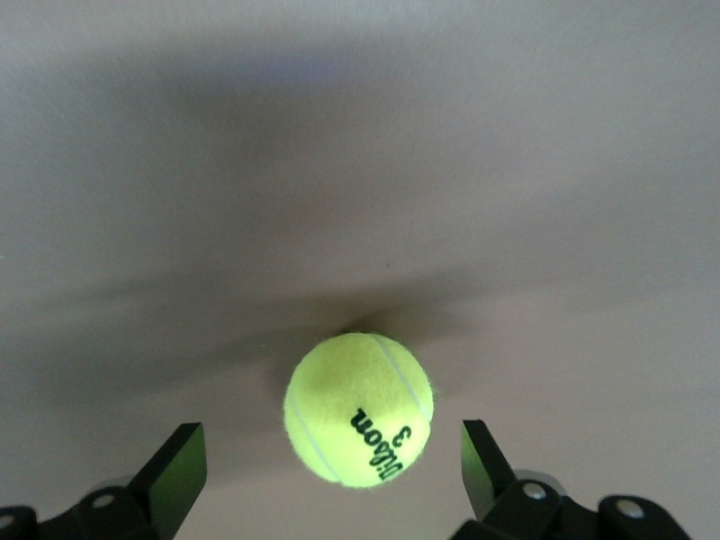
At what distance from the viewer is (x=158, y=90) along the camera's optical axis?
165 mm

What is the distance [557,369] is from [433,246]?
11.1cm

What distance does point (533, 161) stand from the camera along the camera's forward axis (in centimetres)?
18.8

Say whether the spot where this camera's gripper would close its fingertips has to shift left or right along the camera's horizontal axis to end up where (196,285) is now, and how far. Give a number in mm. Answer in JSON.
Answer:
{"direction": "left", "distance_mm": 68}

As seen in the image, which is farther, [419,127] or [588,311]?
[588,311]

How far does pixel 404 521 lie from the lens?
30.6cm

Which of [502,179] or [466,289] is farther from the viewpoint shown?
[466,289]

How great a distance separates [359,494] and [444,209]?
0.665 ft

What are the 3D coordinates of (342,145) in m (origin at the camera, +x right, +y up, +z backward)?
(-0.008, 0.052, -0.180)

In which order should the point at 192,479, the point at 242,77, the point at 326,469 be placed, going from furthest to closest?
1. the point at 326,469
2. the point at 242,77
3. the point at 192,479

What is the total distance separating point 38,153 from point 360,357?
155 millimetres

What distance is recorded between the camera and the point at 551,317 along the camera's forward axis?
0.750 ft

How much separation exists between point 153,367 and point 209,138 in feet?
0.41

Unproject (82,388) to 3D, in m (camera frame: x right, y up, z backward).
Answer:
(-0.149, -0.062, -0.230)

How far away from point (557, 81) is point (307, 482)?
10.32 inches

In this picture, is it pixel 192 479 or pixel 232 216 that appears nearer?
pixel 192 479

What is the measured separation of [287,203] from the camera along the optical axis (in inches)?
7.46

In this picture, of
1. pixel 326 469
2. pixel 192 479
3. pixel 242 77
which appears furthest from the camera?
pixel 326 469

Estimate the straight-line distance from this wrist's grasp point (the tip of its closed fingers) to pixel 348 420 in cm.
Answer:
1.3

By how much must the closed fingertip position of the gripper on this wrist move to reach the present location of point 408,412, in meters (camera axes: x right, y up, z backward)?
(0.030, 0.001, -0.019)

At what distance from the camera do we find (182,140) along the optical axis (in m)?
0.17

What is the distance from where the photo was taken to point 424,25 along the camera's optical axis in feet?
0.53

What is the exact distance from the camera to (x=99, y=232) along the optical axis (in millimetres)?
190

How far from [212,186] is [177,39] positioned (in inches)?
2.18

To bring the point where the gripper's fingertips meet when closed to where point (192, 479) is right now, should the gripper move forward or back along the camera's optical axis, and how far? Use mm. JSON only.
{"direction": "back", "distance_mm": 25}

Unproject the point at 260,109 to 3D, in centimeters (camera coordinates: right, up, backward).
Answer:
(-4.0, 6.4, -17.1)

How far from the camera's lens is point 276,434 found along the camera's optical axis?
0.26 m
